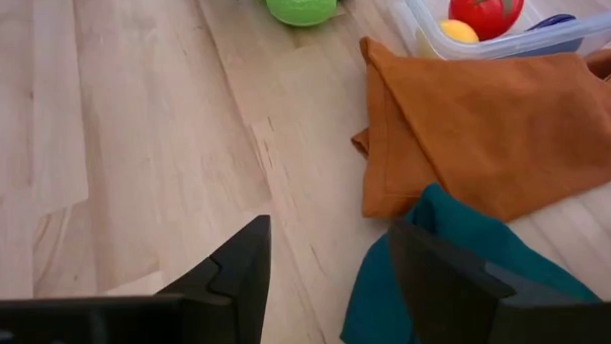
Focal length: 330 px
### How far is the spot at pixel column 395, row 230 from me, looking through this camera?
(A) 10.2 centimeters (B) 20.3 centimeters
(A) 10.2 centimeters

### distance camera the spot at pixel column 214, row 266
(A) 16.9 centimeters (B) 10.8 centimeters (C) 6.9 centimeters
(C) 6.9 centimeters

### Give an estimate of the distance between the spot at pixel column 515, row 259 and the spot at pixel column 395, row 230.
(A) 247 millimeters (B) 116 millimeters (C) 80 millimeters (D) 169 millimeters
(B) 116 millimeters

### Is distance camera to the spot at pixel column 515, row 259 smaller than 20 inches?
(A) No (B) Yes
(B) Yes

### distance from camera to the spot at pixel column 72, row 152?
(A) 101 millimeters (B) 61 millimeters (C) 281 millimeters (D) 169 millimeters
(C) 281 millimeters

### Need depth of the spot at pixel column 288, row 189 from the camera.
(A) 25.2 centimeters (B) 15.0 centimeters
(A) 25.2 centimeters

